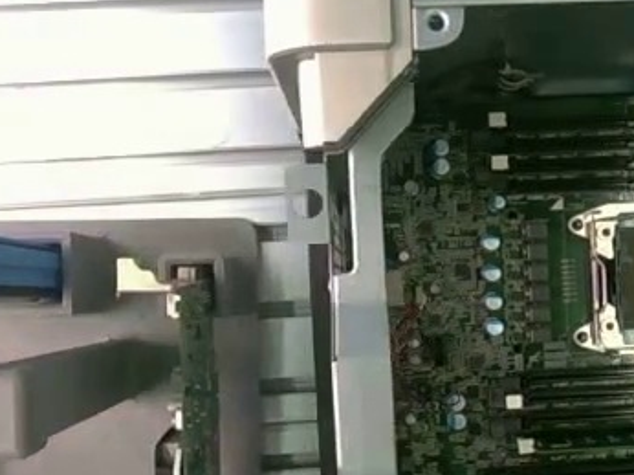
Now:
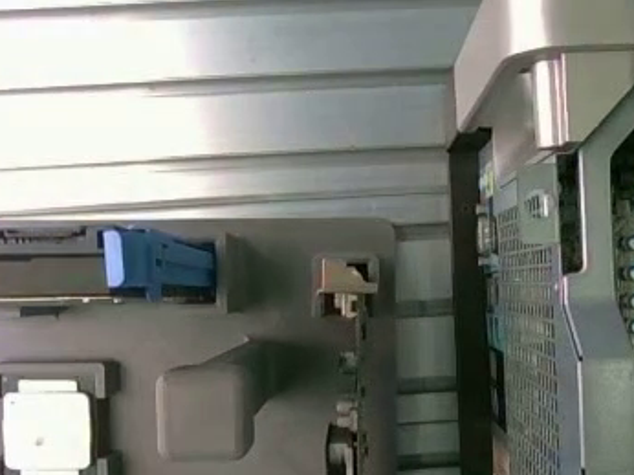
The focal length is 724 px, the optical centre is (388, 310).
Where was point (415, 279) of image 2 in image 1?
[281, 279]
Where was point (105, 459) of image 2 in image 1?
out of view
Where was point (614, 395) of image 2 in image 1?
[373, 395]
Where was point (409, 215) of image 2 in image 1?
[278, 215]
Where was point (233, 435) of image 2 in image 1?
[13, 435]
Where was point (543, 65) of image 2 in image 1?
[303, 65]
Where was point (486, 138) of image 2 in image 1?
hidden
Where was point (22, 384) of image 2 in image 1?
out of view
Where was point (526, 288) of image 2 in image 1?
hidden
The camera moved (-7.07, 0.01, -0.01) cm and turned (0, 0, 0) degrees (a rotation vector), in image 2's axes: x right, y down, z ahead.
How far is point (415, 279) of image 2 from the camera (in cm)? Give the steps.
In image 1: (281, 279)
Lens distortion: small
With the camera's turn undone = (281, 279) rotated by (0, 0, 0) degrees = (281, 279)
Disparity in x = 281 - 415 = -134 px
Pixels from centre = 281 - 388 = -107 px
Depth = (focal length * move right - pixels from centre * move ahead) / disparity = (724 * (-7.07) - (-107) * (-0.01)) / (-134) = (-5118.68 - 1.07) / (-134) = -5119.75 / (-134) = 38.2 cm
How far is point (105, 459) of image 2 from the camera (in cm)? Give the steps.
In image 1: out of view, so can't triangulate
Depth by eye ≈ 35.4 cm
